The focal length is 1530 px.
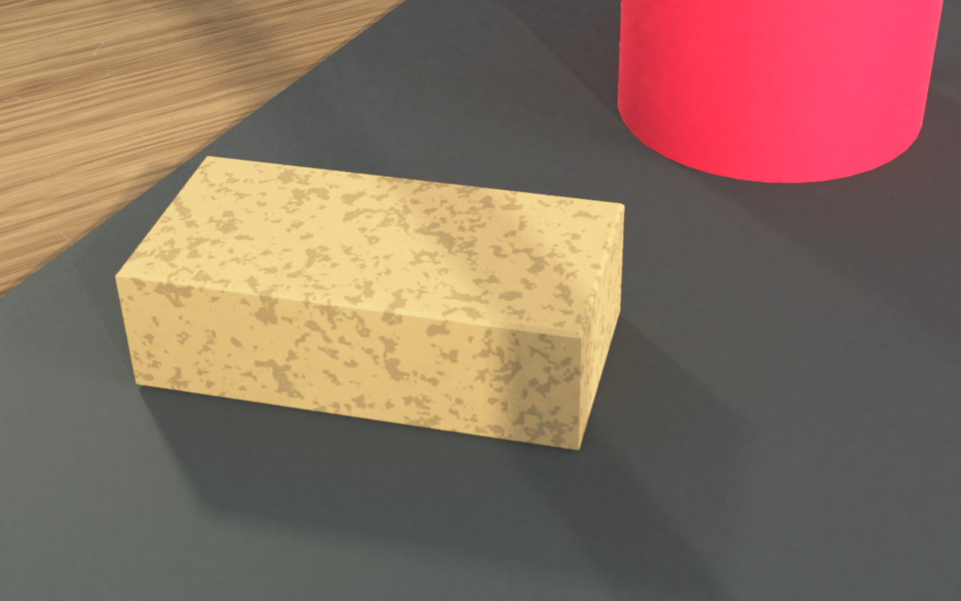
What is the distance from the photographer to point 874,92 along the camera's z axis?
1.190ft

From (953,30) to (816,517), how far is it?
21.0cm

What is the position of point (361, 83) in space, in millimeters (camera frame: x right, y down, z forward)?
(-33, -59, 418)

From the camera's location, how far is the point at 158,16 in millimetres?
467

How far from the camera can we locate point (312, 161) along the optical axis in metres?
0.385

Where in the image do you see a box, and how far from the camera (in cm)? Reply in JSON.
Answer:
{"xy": [379, 299], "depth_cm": 28.8}

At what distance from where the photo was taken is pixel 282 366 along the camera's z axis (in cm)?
30.0

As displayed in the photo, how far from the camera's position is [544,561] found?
27.1 cm

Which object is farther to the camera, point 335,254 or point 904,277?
point 904,277

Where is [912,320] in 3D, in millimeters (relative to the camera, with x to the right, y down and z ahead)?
(92, 4, 327)

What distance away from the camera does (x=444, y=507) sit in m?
0.283

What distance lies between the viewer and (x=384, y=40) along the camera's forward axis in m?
0.439

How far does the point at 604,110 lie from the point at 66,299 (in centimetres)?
14.8

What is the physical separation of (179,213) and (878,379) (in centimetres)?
14.6

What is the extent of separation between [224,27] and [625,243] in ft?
0.555

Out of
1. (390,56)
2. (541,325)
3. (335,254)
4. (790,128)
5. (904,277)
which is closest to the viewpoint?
(541,325)

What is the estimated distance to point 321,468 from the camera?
0.959ft

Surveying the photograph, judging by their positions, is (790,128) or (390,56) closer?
(790,128)
